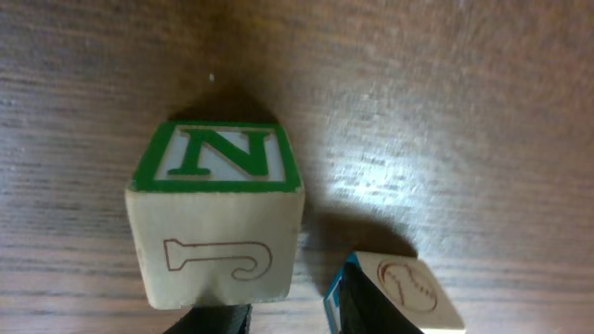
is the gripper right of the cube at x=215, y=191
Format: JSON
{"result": true}
